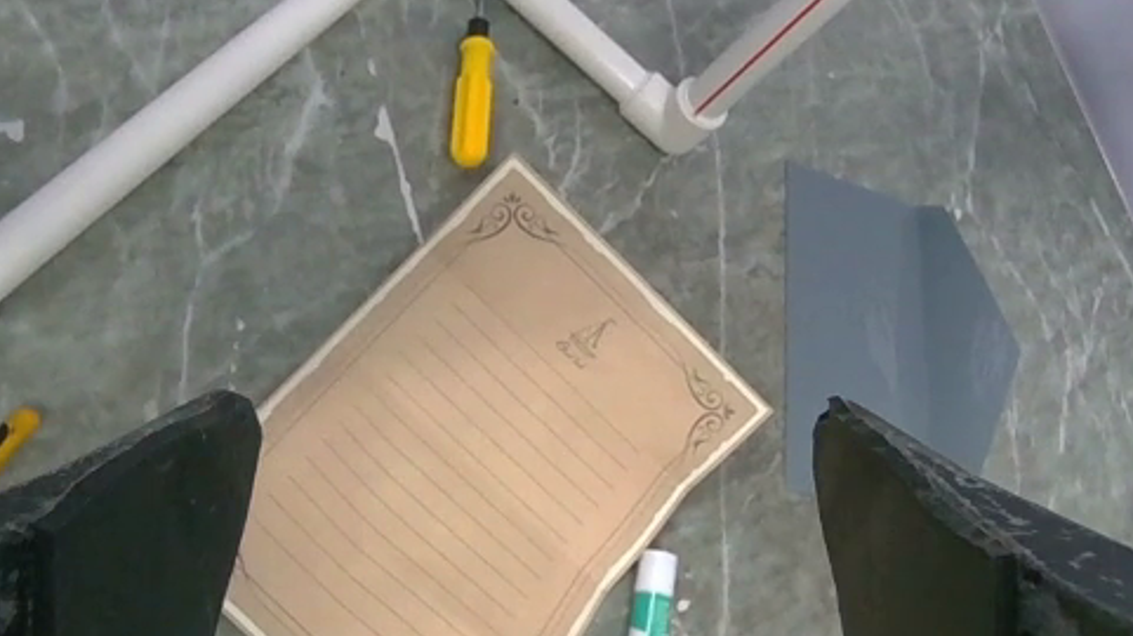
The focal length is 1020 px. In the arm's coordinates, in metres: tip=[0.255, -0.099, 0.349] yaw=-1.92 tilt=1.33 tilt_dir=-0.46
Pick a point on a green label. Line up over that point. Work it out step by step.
Green label: at (646, 606)
Where the gripper would land: (213, 627)
Error right in the picture ≈ 0.201 m
Error up in the picture ≈ 0.021 m
Picture right, in the arm's axes = (cos(yaw), sin(yaw)) = (cos(-1.92), sin(-1.92)) = (-0.342, -0.940)
Picture up, in the arm's axes = (-sin(yaw), cos(yaw)) = (0.940, -0.342)
Move = error right · picture right + error up · picture up = 0.201 · (-0.342, -0.940) + 0.021 · (0.940, -0.342) = (-0.049, -0.196) m
Target = tip + move = (0.255, -0.099) + (-0.049, -0.196) = (0.206, -0.295) m
Length of the move = √((-0.049)² + (-0.196)²) = 0.202 m
Lined up before moving (within 0.02 m)? 0.202 ≥ 0.02, so no
